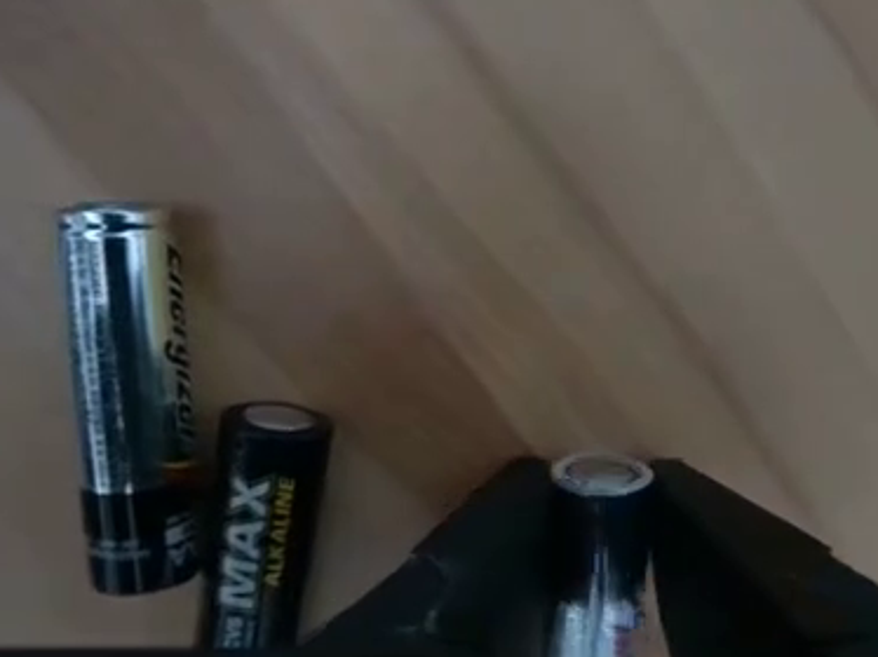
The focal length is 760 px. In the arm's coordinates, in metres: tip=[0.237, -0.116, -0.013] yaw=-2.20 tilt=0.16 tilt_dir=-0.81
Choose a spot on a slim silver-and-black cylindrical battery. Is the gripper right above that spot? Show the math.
Slim silver-and-black cylindrical battery: at (597, 618)
Spot straight below the gripper: (594, 491)
Gap right in the picture ~ -0.001 m
Gap up in the picture ~ -0.012 m
Picture right, in the arm's axes = (cos(yaw), sin(yaw)) = (cos(-2.20), sin(-2.20)) = (-0.589, -0.808)
Picture up, in the arm's axes = (-sin(yaw), cos(yaw)) = (0.808, -0.589)
Move = gap right * picture right + gap up * picture up = -0.001 * (-0.589, -0.808) + (-0.012) * (0.808, -0.589) = (-0.009, 0.008) m
Goal = tip + move = (0.237, -0.116) + (-0.009, 0.008) = (0.228, -0.108) m
Length of the move = sqrt((-0.009)**2 + 0.008**2) = 0.012 m
Lined up (within 0.02 m)? 0.012 < 0.02, so yes
